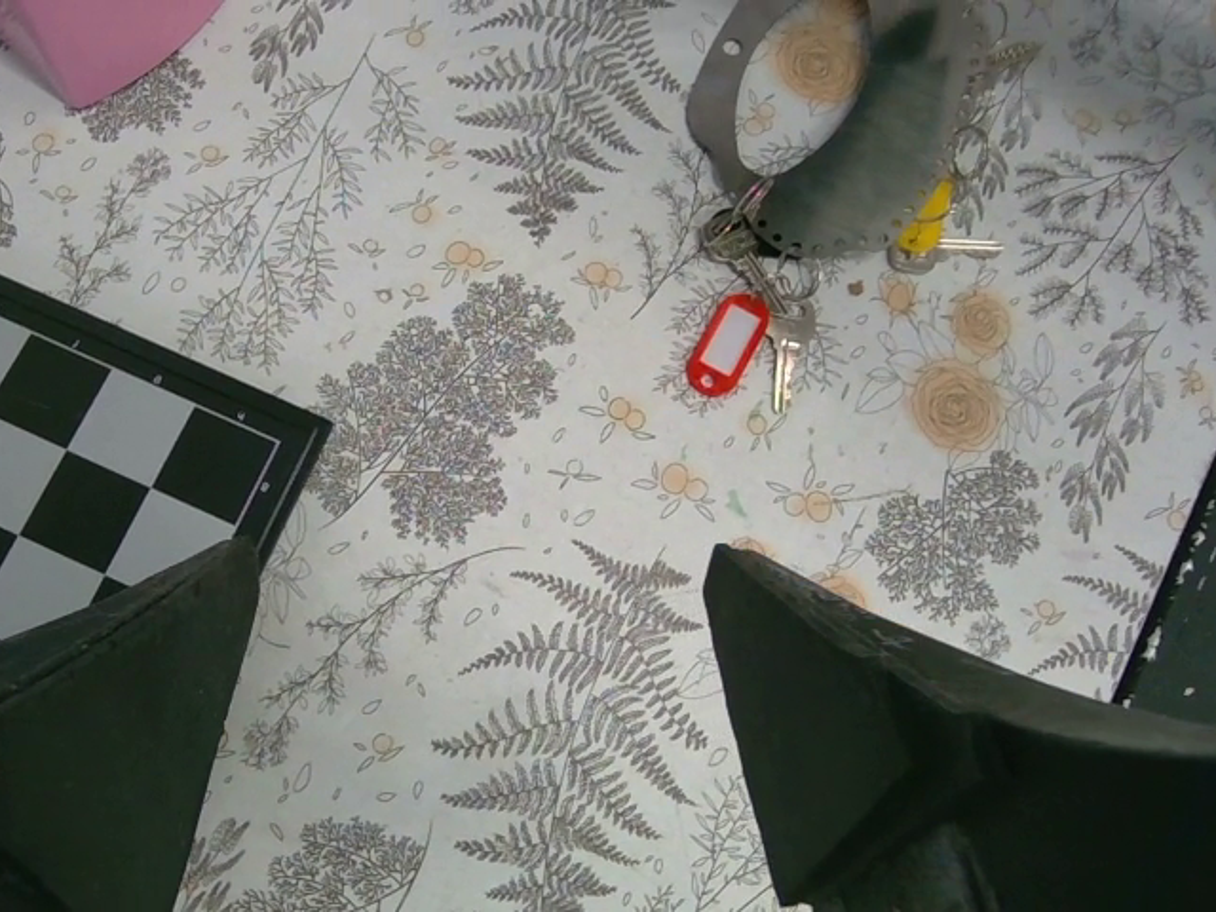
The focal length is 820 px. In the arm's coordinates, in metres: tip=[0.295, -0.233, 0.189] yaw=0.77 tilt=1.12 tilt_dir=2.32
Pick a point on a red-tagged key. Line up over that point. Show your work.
Red-tagged key: pixel (738, 323)
Going straight down, the gripper lands at: (464, 620)
Offset right in the image ≈ 0.116 m
Offset up in the image ≈ 0.124 m
Image right, in the arm's axes = (cos(yaw), sin(yaw)) = (cos(0.77), sin(0.77)) = (0.718, 0.696)
Image up, in the arm's axes = (-sin(yaw), cos(yaw)) = (-0.696, 0.718)
Move = offset right · image right + offset up · image up = 0.116 · (0.718, 0.696) + 0.124 · (-0.696, 0.718) = (-0.003, 0.170) m
Target = tip + move = (0.295, -0.233) + (-0.003, 0.170) = (0.292, -0.063) m
Distance to move = √((-0.003)² + 0.170²) = 0.170 m
Lined up already (within 0.02 m)? 0.170 ≥ 0.02, so no
